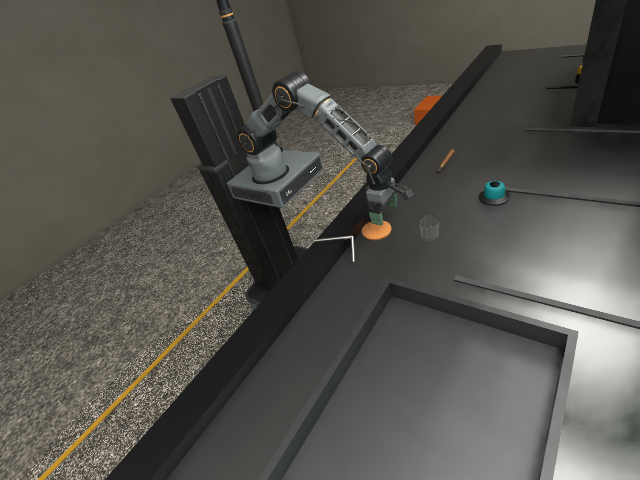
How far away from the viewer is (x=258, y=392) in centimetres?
82.7

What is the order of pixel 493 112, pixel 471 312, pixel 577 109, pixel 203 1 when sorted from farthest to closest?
pixel 203 1 > pixel 493 112 > pixel 577 109 > pixel 471 312

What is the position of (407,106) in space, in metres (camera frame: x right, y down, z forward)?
(0.978, -1.493, 4.020)

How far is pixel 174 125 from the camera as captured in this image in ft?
12.495

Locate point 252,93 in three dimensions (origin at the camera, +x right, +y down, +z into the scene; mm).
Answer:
(-272, -591, 1449)

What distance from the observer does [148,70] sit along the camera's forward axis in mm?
3479

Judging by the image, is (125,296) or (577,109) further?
(125,296)

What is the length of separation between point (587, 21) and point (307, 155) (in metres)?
3.437

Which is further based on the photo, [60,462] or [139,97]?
[139,97]

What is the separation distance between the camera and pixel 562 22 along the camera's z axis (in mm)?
3362

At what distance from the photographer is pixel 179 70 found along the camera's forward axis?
3731 millimetres

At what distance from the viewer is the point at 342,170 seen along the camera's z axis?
3222mm

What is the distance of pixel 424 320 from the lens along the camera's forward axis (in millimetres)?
841

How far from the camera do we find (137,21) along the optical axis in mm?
3312

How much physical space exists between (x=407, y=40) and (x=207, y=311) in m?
3.825

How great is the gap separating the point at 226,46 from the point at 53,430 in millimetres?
3940

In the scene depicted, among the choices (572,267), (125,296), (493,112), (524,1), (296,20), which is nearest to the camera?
(572,267)

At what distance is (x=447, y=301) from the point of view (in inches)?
32.04

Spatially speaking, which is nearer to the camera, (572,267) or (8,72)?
(572,267)

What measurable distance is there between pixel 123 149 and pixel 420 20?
3.438 metres

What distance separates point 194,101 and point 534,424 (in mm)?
1372

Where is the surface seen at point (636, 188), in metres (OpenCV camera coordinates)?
(0.920, -0.150, 1.045)

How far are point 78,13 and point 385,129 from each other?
284.5 centimetres
